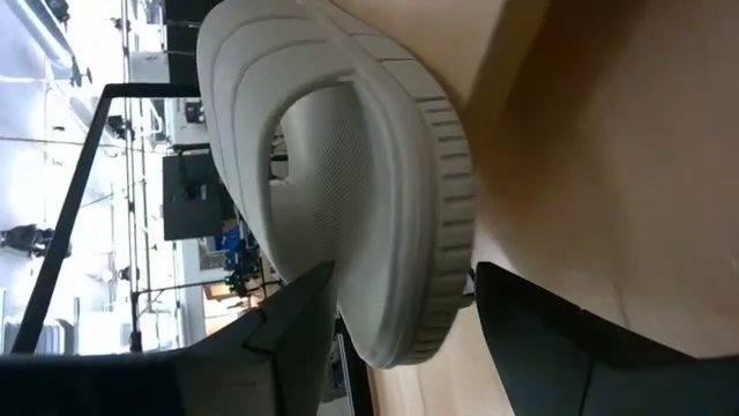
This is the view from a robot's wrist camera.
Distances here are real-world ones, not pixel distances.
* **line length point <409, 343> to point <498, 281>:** 3.0 cm
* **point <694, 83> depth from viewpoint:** 8.0 cm
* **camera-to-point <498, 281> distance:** 8.9 cm
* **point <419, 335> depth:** 10.0 cm
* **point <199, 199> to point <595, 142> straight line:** 305.6 cm
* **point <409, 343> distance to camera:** 10.1 cm
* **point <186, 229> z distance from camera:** 275.6 cm
